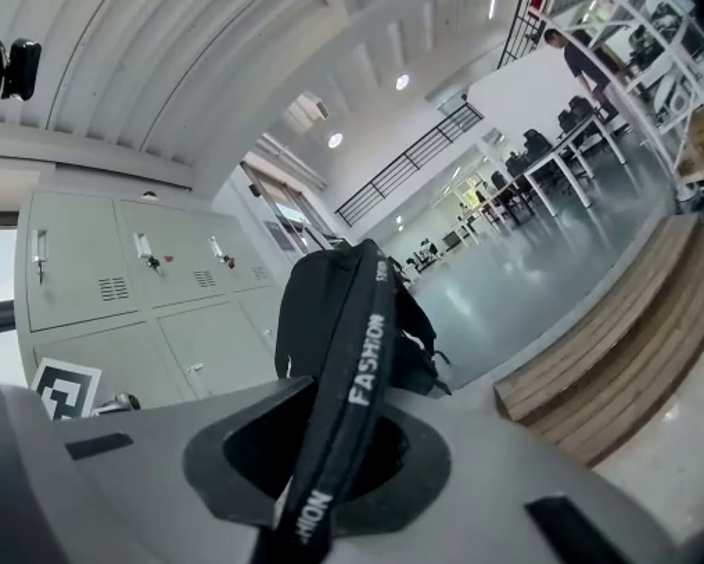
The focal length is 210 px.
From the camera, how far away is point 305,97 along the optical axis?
3.745 metres

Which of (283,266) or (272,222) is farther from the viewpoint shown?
(272,222)

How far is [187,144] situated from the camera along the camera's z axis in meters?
1.218

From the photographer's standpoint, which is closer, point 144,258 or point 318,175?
point 144,258

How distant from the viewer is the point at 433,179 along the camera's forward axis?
6.078 metres

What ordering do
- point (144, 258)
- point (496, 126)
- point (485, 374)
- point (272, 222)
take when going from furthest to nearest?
point (496, 126), point (272, 222), point (485, 374), point (144, 258)

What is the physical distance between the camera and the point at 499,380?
111.9 cm

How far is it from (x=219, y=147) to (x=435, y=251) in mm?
6928

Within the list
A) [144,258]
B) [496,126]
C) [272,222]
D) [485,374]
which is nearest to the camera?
[144,258]

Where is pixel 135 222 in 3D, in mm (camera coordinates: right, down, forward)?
(-674, -188, 437)

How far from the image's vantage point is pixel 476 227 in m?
5.842

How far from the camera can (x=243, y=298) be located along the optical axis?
0.695 m

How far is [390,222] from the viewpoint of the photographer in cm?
711.1

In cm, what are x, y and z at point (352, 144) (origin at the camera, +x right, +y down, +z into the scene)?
(11.5, -468.4, 638.5)

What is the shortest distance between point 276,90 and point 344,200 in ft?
19.826

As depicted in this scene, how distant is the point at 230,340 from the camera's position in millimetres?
546

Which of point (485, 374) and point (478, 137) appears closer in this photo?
point (485, 374)

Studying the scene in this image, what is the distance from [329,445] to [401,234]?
25.681ft

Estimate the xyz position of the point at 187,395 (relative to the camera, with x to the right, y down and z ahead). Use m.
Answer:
(-0.359, 0.260, 0.349)

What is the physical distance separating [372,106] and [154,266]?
8.064 meters

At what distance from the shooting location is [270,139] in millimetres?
3940

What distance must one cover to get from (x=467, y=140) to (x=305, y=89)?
6.318 meters

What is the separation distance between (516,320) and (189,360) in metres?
1.965
